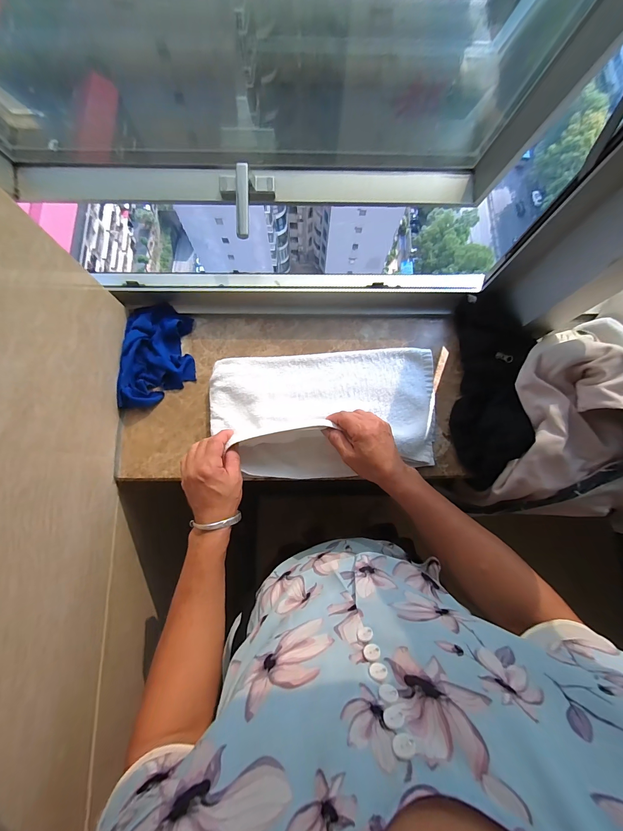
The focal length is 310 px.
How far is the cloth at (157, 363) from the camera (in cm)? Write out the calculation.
Endpoints: (152, 305), (152, 408)
Real size ≈ 18.9 cm
Size in pixels = 408 - 305 = 103 px
Distance from the camera = focal length · real size / size in pixels = 310 · 18.9 / 103 = 56.9 cm
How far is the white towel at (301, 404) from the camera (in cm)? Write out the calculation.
Endpoints: (209, 422), (434, 408)
Real size ≈ 37.3 cm
Size in pixels = √((434 - 209)² + (422 - 408)²) = 225 px
Distance from the camera = focal length · real size / size in pixels = 310 · 37.3 / 225 = 51.4 cm
